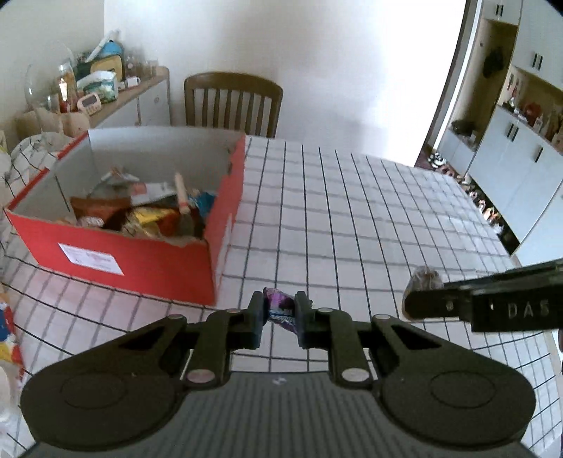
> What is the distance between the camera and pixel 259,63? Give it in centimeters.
Pixel 259,63 sits about 94.5 cm away.
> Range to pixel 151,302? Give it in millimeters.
It's 253 mm away.
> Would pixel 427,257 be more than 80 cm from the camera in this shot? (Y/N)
N
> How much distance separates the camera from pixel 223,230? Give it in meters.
0.271 m or so.
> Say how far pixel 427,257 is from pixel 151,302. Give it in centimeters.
Around 38.4 cm, point to point.
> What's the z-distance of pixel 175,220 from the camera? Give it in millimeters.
I'd estimate 278 mm.
